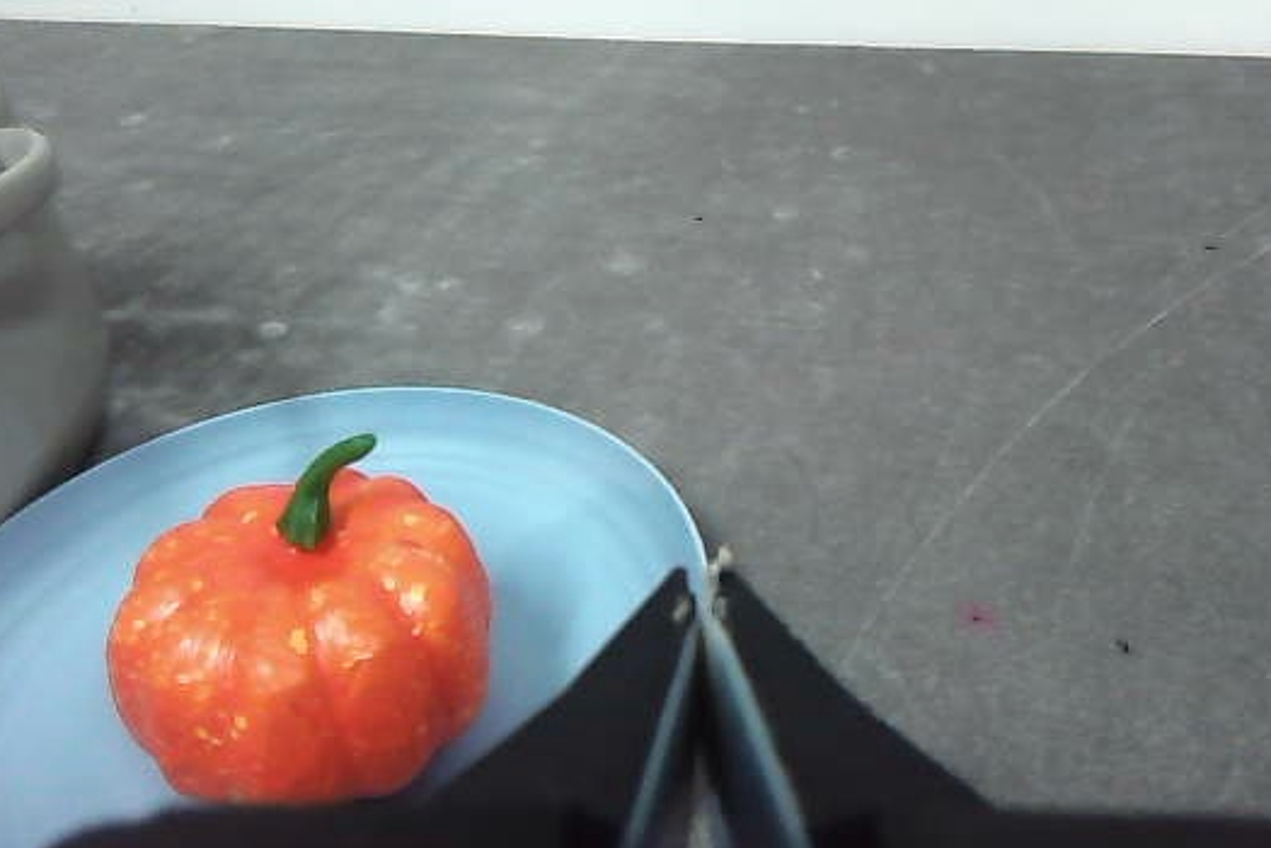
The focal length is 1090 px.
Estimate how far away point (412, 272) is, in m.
0.474
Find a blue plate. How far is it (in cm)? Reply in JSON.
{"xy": [6, 628], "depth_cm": 29.0}
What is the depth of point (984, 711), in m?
0.268
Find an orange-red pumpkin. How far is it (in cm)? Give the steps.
Pixel: (298, 638)
Opposite edges: (110, 636), (487, 636)
Span in pixels = 487 - 110 = 377 px
Physical span ≈ 7.7 cm
Distance from the camera = focal length * physical span / span in pixels = 1090 * 7.7 / 377 = 22.3 cm
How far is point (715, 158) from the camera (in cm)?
57.4
